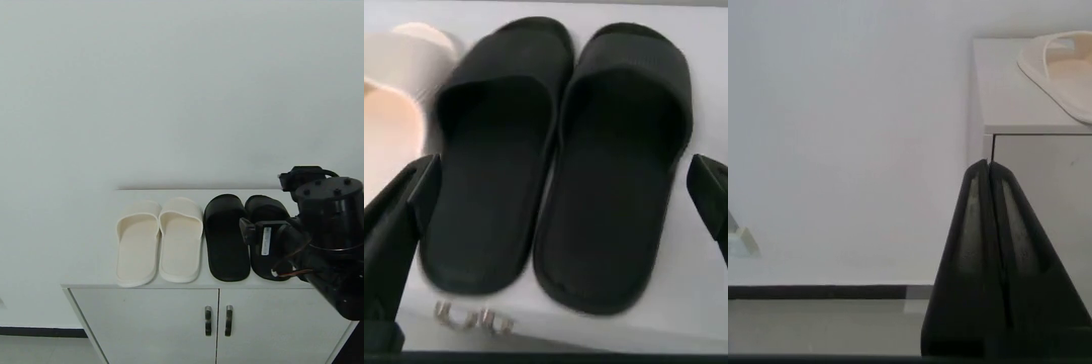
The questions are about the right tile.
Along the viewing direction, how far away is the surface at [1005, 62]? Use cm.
46.6cm
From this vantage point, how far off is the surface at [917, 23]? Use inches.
22.9in
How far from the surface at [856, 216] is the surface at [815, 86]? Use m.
0.346m
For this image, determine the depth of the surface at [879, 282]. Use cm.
105.2cm
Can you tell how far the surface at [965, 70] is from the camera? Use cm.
61.3cm
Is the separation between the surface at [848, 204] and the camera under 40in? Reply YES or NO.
YES
